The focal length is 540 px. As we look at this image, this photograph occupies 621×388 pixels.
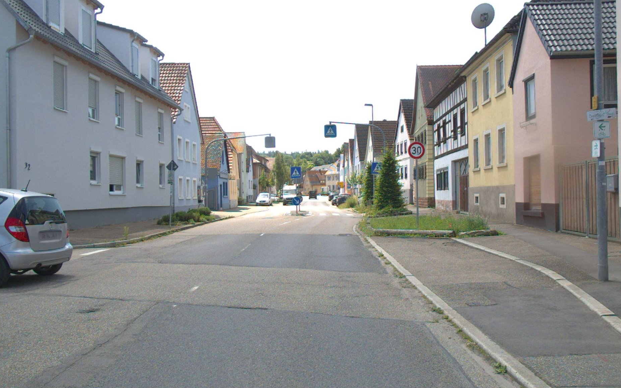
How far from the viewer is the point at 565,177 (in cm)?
1600

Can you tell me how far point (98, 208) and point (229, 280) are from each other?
620 inches

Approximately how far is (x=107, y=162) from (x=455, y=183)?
19.7 meters

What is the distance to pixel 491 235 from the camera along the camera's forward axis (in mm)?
16303

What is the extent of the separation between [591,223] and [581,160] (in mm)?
1699

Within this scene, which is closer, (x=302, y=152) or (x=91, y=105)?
(x=91, y=105)

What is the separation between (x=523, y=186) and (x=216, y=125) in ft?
142

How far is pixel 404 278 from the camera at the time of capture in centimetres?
998

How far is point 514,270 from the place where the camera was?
9.95 metres

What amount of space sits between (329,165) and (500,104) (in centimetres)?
1619

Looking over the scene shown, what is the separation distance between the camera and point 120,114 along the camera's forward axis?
1028 inches

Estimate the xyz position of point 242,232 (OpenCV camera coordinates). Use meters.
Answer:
(-2.61, 1.41, 20.73)

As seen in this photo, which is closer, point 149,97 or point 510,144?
point 510,144

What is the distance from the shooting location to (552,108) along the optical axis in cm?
1660

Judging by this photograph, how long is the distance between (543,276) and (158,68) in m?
27.4

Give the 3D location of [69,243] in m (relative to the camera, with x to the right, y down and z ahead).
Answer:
(-4.31, 0.85, 9.75)

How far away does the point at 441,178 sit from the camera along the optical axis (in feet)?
118

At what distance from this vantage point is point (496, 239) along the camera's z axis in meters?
14.9

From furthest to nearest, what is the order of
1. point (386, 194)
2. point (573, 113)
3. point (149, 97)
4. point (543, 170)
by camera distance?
point (386, 194)
point (149, 97)
point (543, 170)
point (573, 113)

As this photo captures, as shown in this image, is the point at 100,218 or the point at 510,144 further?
the point at 100,218

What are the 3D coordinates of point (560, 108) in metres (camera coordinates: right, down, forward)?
(7.73, -2.52, 16.56)

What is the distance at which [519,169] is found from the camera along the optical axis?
65.4ft

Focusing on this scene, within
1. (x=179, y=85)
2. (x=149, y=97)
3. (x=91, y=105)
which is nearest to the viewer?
(x=91, y=105)
